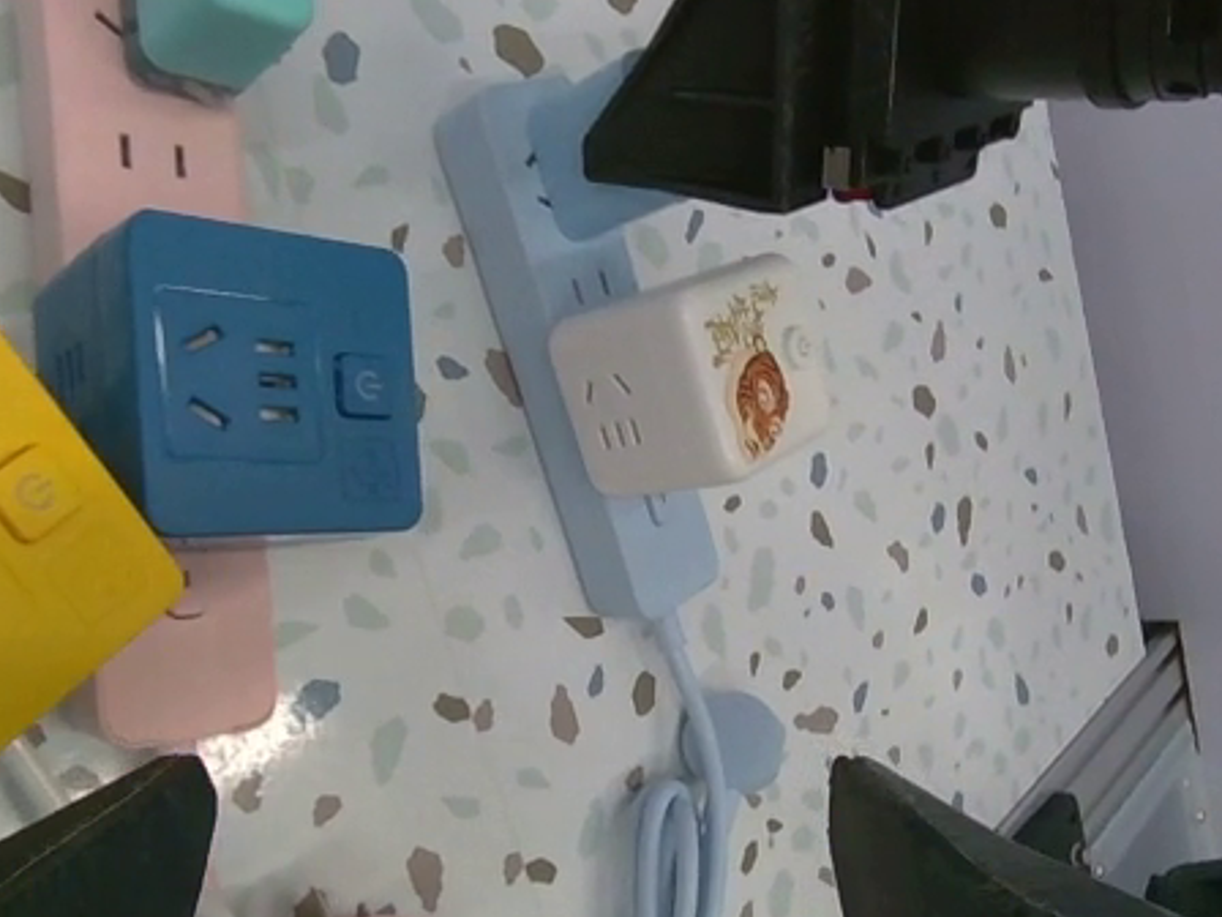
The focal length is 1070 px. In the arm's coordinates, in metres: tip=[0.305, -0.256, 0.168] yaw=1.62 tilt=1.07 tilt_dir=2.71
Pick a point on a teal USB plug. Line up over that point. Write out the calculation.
Teal USB plug: pixel (219, 6)
Going straight down, the gripper lands at: (173, 727)
Error right in the image ≈ -0.012 m (measured in the arm's xy plane; from this camera angle, the point appears right of the landing spot)
Error up in the image ≈ 0.148 m
Image right, in the arm's axes = (cos(yaw), sin(yaw)) = (cos(1.62), sin(1.62)) = (-0.049, 0.999)
Image up, in the arm's axes = (-sin(yaw), cos(yaw)) = (-0.999, -0.049)
Move = error right × image right + error up × image up = -0.012 × (-0.049, 0.999) + 0.148 × (-0.999, -0.049) = (-0.147, -0.019) m
Target = tip + move = (0.305, -0.256) + (-0.147, -0.019) = (0.158, -0.275) m
Length of the move = √((-0.147)² + (-0.019)²) = 0.148 m
Lined up already (within 0.02 m)? 0.148 ≥ 0.02, so no
